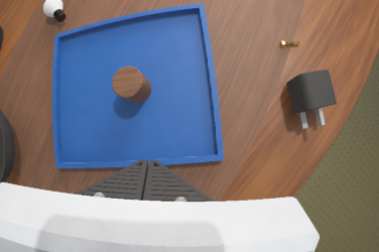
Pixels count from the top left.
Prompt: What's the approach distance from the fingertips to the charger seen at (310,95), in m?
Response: Approximately 0.046 m

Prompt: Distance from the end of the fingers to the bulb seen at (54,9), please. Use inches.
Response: Approximately 9.6 in

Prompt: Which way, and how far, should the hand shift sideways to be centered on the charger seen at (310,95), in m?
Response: Right by 0.139 m

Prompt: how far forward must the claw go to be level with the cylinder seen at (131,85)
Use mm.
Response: Approximately 74 mm

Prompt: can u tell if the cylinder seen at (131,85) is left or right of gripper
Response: Left

